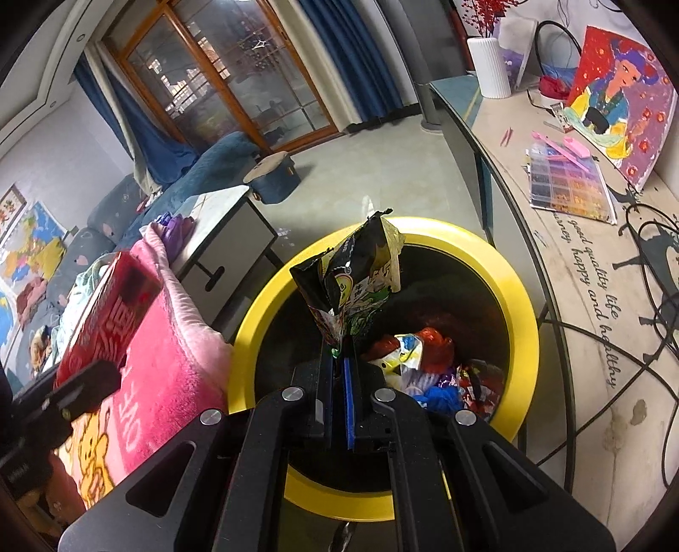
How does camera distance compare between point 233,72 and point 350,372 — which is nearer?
point 350,372

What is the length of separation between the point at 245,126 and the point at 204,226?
1.82m

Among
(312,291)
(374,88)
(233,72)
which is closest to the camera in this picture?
(312,291)

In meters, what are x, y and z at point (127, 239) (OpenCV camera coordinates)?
(-2.028, -0.384, 1.883)

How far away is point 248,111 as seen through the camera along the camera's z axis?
79.14 inches

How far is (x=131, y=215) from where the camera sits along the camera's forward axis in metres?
2.19

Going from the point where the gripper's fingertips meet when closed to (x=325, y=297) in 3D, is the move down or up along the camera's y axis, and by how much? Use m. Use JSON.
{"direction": "up", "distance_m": 0.030}

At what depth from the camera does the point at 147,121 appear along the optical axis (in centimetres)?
173.7

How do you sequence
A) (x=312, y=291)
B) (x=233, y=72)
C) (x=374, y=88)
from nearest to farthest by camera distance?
(x=312, y=291) < (x=374, y=88) < (x=233, y=72)

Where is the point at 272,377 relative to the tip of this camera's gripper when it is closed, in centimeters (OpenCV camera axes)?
(-7.2, 7.1, 13.4)

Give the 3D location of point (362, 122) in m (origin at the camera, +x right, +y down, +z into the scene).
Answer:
(0.189, -1.166, 1.684)

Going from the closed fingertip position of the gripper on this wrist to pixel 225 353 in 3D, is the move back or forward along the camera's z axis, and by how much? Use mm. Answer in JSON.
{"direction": "forward", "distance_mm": 96}

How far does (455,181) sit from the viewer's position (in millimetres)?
1038

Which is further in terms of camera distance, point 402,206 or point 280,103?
point 280,103

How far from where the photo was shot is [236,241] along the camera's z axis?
902mm

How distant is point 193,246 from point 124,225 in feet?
7.80

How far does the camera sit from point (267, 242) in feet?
3.37

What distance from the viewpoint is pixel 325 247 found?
0.28 metres

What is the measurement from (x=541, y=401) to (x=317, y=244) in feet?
1.12

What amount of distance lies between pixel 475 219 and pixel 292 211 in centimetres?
99.8

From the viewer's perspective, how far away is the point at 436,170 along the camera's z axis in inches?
44.87

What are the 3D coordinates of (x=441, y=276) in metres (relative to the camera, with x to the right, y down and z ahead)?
(0.105, -0.002, 0.248)

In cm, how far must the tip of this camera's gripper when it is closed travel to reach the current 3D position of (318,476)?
12.2

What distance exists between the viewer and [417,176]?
1.18m

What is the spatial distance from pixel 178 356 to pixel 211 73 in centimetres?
256.2

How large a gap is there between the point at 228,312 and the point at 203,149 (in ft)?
7.42

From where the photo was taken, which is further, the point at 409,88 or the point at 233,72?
the point at 233,72
